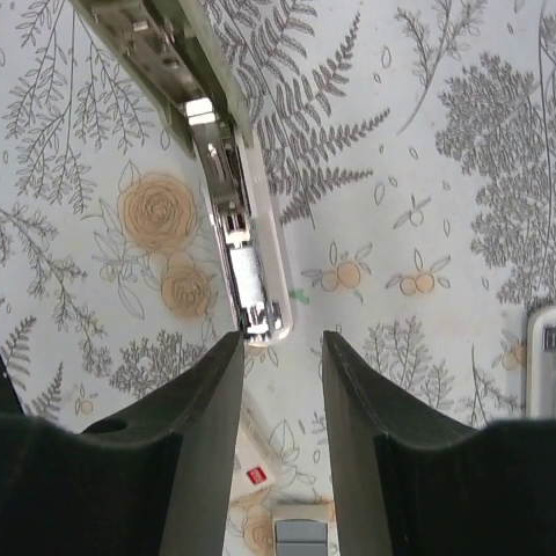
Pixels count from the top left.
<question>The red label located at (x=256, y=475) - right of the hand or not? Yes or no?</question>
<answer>No.</answer>
